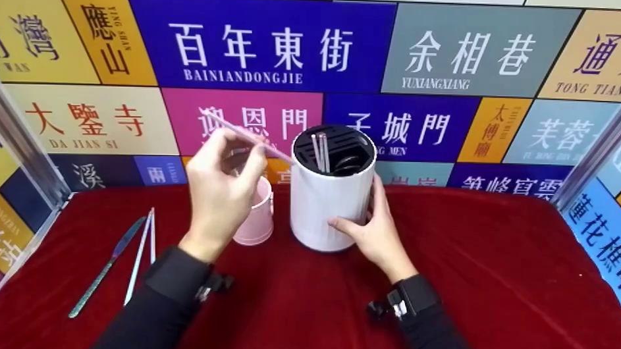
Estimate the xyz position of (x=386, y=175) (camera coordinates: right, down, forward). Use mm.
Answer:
(180, 2, 814)

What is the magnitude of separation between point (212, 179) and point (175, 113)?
35.8cm

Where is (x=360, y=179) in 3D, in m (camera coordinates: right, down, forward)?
(0.083, 0.009, 0.573)

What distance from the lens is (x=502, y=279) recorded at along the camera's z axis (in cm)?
65.2

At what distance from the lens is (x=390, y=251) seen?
56.5cm

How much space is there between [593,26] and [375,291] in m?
0.589

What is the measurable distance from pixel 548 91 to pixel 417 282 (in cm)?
46.1

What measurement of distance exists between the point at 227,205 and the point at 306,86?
32.9 cm

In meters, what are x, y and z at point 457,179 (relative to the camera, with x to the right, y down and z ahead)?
(0.354, 0.013, 0.819)

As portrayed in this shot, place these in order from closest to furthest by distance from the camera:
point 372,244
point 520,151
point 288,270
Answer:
point 372,244
point 288,270
point 520,151

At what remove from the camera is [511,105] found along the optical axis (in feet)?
2.246

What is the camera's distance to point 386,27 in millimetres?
572

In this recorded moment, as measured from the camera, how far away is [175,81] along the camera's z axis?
65.4 cm

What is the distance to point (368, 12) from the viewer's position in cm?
55.6

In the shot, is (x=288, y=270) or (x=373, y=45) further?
(x=288, y=270)

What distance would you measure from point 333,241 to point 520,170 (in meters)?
0.496

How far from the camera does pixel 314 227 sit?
642mm

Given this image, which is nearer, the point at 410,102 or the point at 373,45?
the point at 373,45

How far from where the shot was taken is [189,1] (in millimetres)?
549

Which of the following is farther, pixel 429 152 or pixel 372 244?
pixel 429 152

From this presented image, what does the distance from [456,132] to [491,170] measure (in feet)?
0.523

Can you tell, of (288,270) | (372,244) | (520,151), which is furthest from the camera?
(520,151)

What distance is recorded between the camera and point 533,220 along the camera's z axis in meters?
0.759
